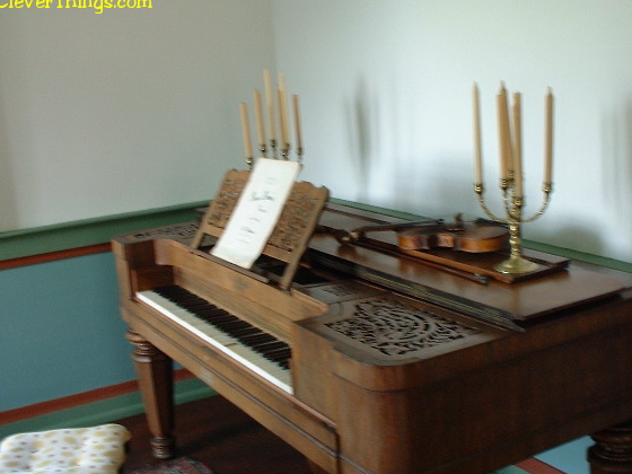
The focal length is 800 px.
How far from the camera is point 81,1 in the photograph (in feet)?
9.89

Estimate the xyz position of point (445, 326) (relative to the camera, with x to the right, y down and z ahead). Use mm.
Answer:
(267, 185, 1643)

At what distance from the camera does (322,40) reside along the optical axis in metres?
3.07

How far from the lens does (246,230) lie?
2.21 metres

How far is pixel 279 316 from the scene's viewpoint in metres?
2.06

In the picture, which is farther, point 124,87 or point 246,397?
point 124,87

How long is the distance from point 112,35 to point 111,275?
94 centimetres

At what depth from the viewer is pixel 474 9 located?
2.38 m

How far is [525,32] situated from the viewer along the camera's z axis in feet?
7.29

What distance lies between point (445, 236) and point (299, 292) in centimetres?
39

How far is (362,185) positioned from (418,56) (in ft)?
1.87

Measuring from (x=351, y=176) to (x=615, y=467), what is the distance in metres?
1.55

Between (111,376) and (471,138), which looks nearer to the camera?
(471,138)

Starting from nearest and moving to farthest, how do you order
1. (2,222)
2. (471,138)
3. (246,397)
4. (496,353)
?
1. (496,353)
2. (246,397)
3. (471,138)
4. (2,222)

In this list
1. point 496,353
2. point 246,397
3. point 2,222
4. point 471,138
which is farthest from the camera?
point 2,222

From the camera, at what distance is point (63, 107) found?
3.03 meters

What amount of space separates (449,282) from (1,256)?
6.09ft

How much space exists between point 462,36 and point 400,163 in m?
0.52

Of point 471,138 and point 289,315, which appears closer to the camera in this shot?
point 289,315

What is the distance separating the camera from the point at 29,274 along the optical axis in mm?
3023

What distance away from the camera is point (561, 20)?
2113 mm

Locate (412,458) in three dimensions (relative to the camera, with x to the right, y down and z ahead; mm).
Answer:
(181, 416, 1492)

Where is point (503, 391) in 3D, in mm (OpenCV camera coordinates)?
(372, 305, 1574)
